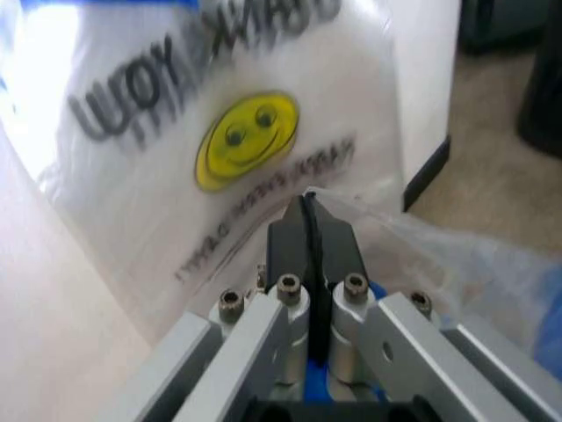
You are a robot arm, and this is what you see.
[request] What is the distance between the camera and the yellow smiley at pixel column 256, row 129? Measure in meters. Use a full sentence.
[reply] From the lens, the yellow smiley at pixel column 256, row 129 is about 0.306 meters away.
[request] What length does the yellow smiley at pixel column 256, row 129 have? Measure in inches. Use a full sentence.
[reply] Physically, the yellow smiley at pixel column 256, row 129 is about 4.5 inches in length.
